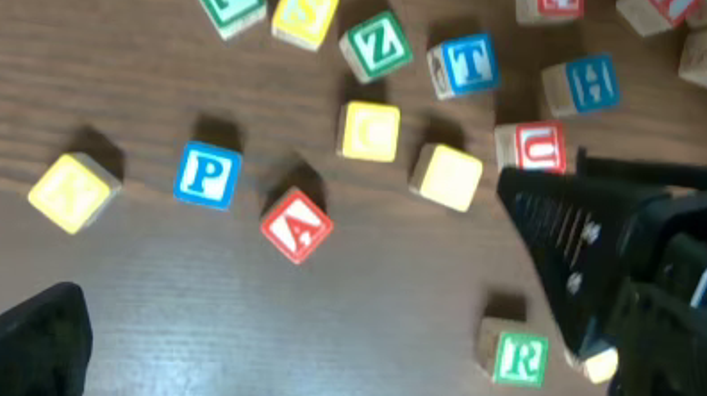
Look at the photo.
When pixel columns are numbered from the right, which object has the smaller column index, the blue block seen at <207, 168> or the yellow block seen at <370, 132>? The yellow block.
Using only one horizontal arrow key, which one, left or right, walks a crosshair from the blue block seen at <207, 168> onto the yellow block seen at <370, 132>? Right.
